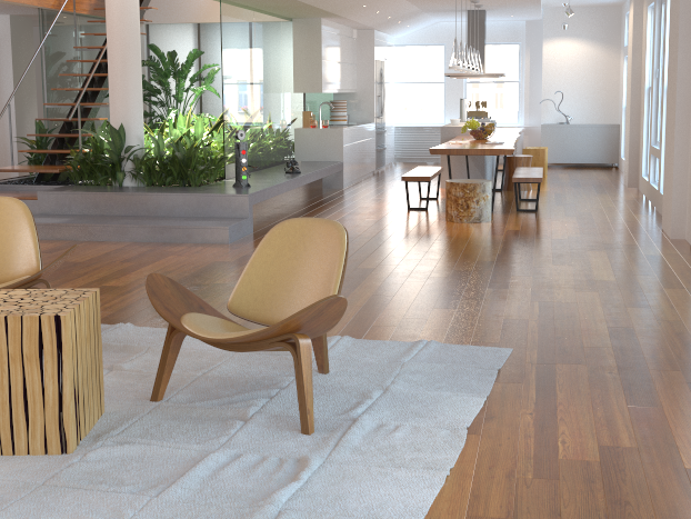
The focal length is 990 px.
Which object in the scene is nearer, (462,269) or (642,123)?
(462,269)

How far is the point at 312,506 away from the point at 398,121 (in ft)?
50.7

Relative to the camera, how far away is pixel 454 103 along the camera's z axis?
1782cm

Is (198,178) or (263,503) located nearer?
(263,503)

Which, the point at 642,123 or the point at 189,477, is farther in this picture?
the point at 642,123

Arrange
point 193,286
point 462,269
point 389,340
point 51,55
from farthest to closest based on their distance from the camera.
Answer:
point 51,55 → point 462,269 → point 193,286 → point 389,340

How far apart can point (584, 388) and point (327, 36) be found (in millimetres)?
9776

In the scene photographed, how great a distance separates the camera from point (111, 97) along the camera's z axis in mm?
9849

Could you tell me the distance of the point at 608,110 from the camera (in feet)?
55.1

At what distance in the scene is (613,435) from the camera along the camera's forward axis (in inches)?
147

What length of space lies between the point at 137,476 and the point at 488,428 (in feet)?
4.39

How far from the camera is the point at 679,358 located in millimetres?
4785

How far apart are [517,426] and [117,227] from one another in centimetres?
563

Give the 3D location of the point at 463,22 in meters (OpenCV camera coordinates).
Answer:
(2.13, -4.26, 17.55)

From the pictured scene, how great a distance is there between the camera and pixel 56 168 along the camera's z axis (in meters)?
10.2

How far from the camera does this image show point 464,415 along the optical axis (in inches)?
157

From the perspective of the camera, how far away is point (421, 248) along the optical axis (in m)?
8.21

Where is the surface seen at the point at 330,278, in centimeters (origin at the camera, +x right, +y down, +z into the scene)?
(-6, 8, 420)

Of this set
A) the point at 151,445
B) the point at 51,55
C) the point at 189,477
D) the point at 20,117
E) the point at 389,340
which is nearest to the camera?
the point at 189,477

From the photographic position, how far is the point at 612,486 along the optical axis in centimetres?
326

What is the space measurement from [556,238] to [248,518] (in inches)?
242

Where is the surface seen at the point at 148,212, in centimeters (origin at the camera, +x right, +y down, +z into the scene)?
(-184, -44, 927)

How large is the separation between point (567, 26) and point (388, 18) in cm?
333
